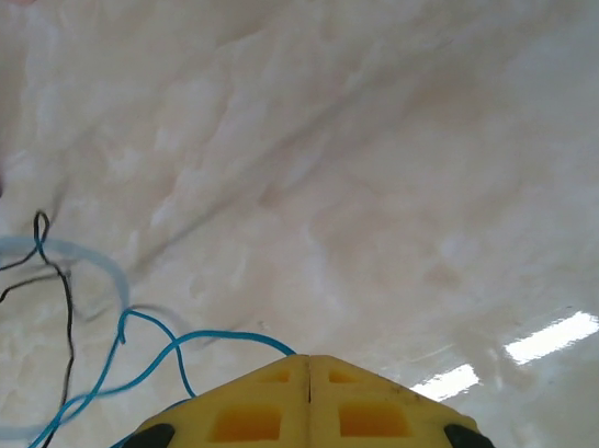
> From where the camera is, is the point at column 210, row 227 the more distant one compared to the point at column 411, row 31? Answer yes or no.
yes
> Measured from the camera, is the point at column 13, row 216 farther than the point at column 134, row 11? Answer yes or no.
yes
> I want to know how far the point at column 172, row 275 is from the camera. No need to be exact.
20 centimetres
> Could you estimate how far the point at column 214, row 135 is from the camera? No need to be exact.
19 centimetres
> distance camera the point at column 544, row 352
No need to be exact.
17 centimetres
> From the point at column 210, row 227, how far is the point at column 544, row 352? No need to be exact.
15 centimetres
